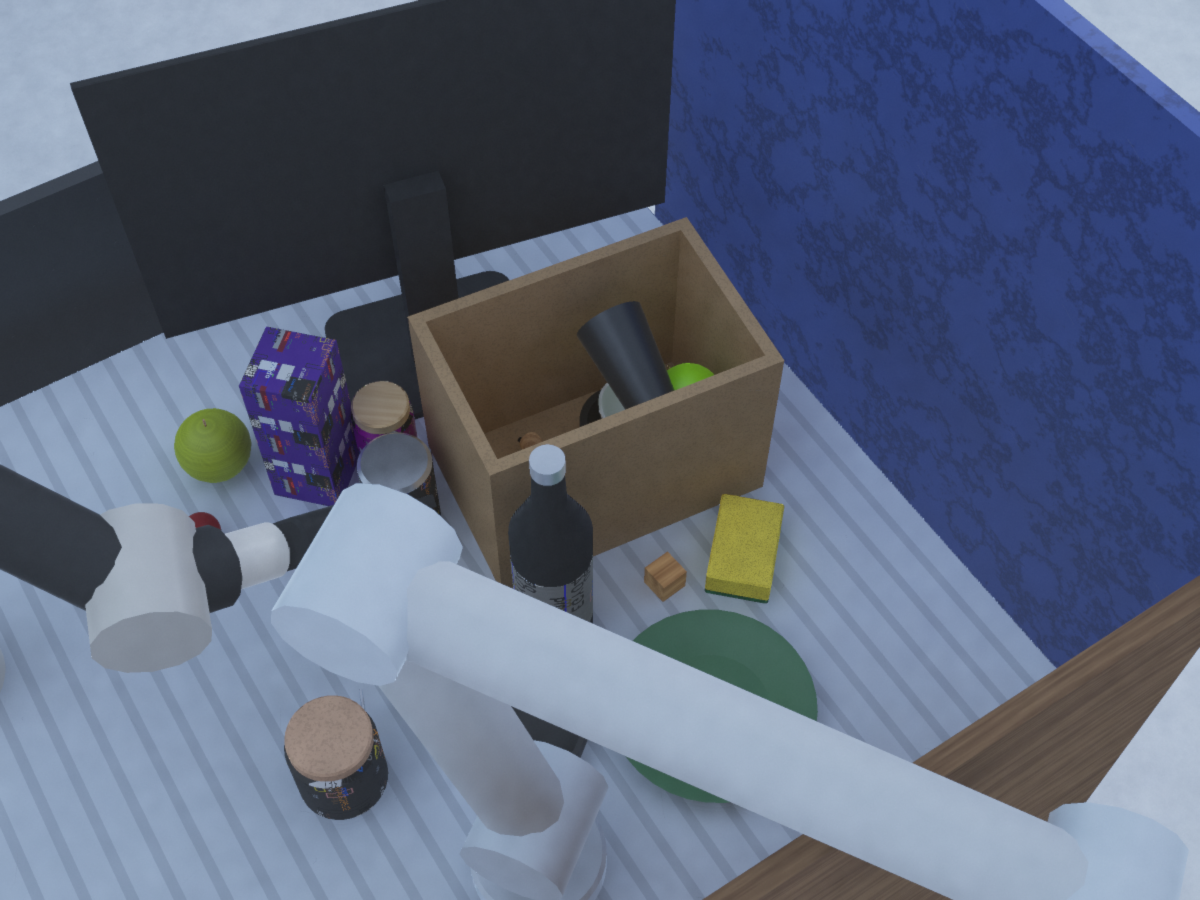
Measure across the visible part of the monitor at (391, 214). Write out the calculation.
True size ≈ 53.9 cm
Edge pixels: (141, 274), (667, 150)
Apparent size = √((667 − 141)² + (274 − 150)²) = 540 px
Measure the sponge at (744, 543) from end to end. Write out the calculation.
True size ≈ 10.5 cm
Edge pixels: (735, 597), (753, 499)
Apparent size = √((753 − 735)² + (597 − 499)²) = 100 px
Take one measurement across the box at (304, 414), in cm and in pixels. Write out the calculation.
True size ≈ 10.2 cm
Edge pixels: (252, 426), (350, 404)
Apparent size = √((350 − 252)² + (426 − 404)²) = 100 px
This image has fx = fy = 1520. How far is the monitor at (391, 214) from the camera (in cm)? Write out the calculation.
Depth = focal length × true size ÷ apparent size = 1520 × 53.9 ÷ 540 = 151.7 cm
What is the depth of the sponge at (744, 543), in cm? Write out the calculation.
Depth = focal length × true size ÷ apparent size = 1520 × 10.5 ÷ 100 = 159.6 cm
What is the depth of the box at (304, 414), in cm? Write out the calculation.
Depth = focal length × true size ÷ apparent size = 1520 × 10.2 ÷ 100 = 155.0 cm
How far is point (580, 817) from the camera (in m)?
1.26
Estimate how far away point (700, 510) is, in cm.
158.5
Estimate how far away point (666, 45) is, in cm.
145.3
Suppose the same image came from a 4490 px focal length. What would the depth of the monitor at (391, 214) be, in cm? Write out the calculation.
Depth = focal length × true size ÷ apparent size = 4490 × 53.9 ÷ 540 = 448.2 cm
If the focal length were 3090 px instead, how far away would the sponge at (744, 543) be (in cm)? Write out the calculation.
Depth = focal length × true size ÷ apparent size = 3090 × 10.5 ÷ 100 = 324.4 cm
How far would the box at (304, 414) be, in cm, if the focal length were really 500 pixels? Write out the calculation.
Depth = focal length × true size ÷ apparent size = 500 × 10.2 ÷ 100 = 51.0 cm
